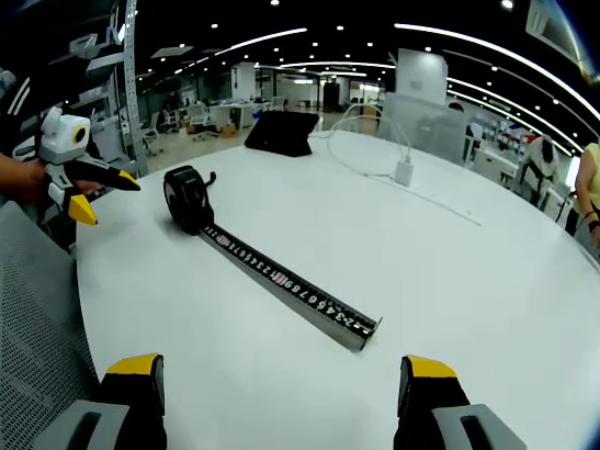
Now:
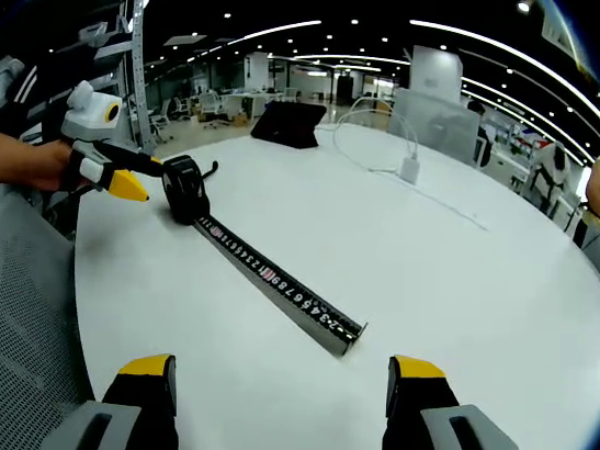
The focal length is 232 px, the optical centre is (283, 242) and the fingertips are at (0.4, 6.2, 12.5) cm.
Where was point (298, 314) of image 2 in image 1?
[314, 315]
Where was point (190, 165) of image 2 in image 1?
[193, 174]
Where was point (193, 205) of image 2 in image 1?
[197, 216]
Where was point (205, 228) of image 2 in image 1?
[211, 237]
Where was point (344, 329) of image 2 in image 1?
[361, 325]
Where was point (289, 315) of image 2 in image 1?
[303, 316]
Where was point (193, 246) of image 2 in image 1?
[198, 254]
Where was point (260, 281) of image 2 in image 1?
[273, 286]
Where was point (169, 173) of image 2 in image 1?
[172, 184]
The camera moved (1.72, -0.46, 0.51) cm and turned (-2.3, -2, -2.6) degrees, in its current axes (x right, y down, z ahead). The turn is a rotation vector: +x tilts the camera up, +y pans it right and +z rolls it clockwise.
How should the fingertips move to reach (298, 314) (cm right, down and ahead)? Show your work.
Same point in image 1: (314, 315)
Lens distortion: small
Corrected for the turn = (314, 315) rotated by (2.3, 2, 2.6) degrees = (319, 307)
Shift in x = 319 - 298 = 21 px
Pixels from centre = 319 - 283 = 36 px
Depth = (focal length * move right - pixels from centre * move ahead) / shift = (232 * 1.72 - 36 * 0.51) / 21 = (399.04 - 18.36) / 21 = 380.68 / 21 = 18.1 cm
Right of the camera: about 1.3 cm
Down from the camera: about 5.8 cm
Offset = (right, down, depth) - fingertips = (1.3, 5.8, 18.1) - (0.4, 6.2, 12.5) = (0.9, -0.4, 5.6) cm
Would closing now pinch that exact spot? no
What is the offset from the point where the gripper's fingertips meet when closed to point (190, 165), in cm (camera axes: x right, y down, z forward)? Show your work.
Same point in image 1: (193, 174)
Lens distortion: too large to triangulate
Estimated depth: about 27.9 cm
Right of the camera: about -12.3 cm
Down from the camera: about -10.3 cm
Offset = (right, down, depth) - fingertips = (-12.3, -10.3, 27.9) - (0.4, 6.2, 12.5) = (-12.7, -16.5, 15.4) cm
Would closing now pinch that exact spot? no
